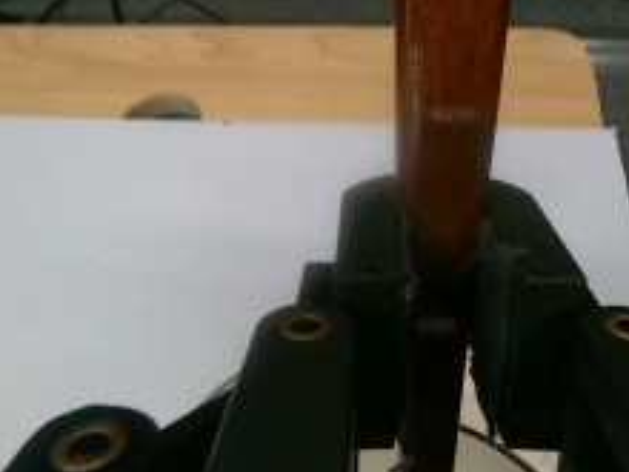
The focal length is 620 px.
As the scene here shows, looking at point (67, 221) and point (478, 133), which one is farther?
point (67, 221)

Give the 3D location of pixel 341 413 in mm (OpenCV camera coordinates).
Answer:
(3, 16, 58)

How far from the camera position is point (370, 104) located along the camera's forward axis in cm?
35.9

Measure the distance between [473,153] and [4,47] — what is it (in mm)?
432

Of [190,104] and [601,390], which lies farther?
[190,104]

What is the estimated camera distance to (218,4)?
4.600 feet

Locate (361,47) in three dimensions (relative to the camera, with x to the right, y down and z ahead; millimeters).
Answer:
(30, -119, 385)

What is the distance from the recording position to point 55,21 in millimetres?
1434

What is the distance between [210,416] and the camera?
73mm

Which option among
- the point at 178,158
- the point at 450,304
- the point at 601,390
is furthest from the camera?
the point at 178,158

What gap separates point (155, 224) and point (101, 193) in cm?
3.8

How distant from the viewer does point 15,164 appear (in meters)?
0.341

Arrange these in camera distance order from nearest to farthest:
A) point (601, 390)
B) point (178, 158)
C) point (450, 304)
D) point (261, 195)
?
point (601, 390) → point (450, 304) → point (261, 195) → point (178, 158)

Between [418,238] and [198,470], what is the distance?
40 millimetres

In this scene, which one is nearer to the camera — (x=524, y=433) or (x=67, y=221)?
(x=524, y=433)

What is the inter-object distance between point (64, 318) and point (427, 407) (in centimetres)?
23.2

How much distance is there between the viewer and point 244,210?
0.306 metres

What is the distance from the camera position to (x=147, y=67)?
400 millimetres

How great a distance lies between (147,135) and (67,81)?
0.101m

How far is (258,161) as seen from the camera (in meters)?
0.320

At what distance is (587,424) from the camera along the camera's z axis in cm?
6.9

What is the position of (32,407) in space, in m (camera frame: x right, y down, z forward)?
(-0.114, 0.070, 0.268)

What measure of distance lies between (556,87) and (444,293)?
304 mm
